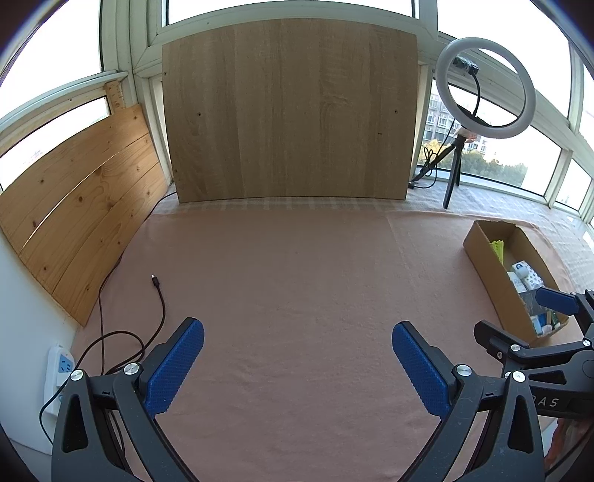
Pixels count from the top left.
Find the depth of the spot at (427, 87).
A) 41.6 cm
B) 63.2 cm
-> A) 41.6 cm
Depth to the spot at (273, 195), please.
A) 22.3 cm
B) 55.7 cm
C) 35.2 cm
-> B) 55.7 cm
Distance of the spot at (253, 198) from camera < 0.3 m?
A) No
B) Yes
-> A) No
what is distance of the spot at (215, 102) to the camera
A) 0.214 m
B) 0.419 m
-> B) 0.419 m
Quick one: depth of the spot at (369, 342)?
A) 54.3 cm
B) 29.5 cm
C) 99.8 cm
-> B) 29.5 cm
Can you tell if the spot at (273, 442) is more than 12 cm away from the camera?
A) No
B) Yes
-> B) Yes
